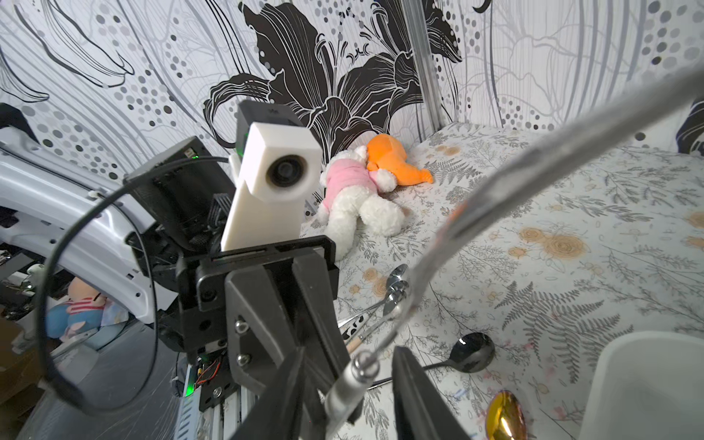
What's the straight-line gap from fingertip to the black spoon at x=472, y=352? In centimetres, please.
25.0 centimetres
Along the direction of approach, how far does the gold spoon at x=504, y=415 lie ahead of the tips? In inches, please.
2.8 inches
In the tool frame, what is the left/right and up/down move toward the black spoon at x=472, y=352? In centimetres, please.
13.9 centimetres right, 16.4 centimetres down
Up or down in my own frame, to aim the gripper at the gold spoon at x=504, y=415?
Down
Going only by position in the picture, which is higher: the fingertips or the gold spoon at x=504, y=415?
The fingertips
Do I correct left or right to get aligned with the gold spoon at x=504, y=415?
Right
